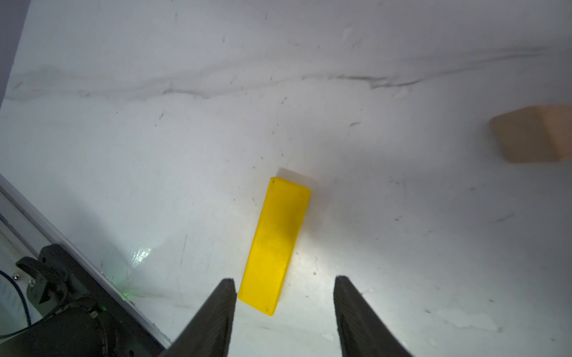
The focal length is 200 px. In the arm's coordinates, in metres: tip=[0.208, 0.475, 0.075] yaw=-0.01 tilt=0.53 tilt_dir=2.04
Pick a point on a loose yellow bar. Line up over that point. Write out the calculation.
Loose yellow bar: pixel (276, 244)
Spot straight below the gripper: (305, 245)
Error right in the image ~ -0.020 m
Error up in the image ~ 0.004 m
Image right, in the arm's axes = (cos(yaw), sin(yaw)) = (cos(-0.01), sin(-0.01)) = (1.000, -0.010)
Image up, in the arm's axes = (-sin(yaw), cos(yaw)) = (0.010, 1.000)
Move = error right * image right + error up * image up = -0.020 * (1.000, -0.010) + 0.004 * (0.010, 1.000) = (-0.020, 0.004) m
Goal = tip + move = (0.208, 0.475) + (-0.020, 0.004) = (0.188, 0.479) m
Length of the move = sqrt((-0.020)**2 + 0.004**2) = 0.02040 m
Lined up before the move (within 0.02 m)? 0.02040 >= 0.02, so no
